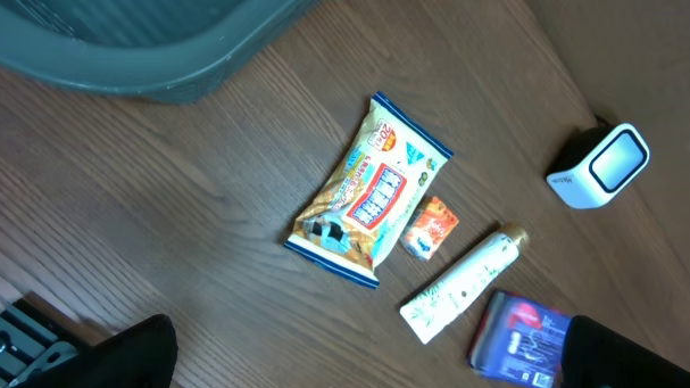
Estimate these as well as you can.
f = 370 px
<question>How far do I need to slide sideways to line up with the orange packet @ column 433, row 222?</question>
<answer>Right: 9 cm.</answer>
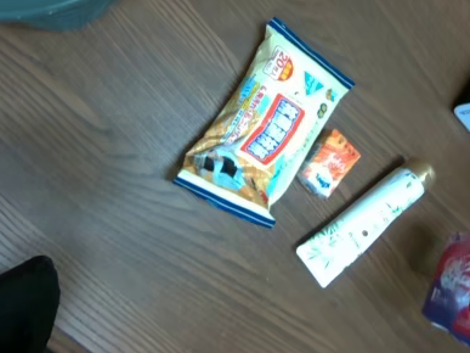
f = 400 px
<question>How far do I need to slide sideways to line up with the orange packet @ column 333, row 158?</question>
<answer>Right: 9 cm.</answer>
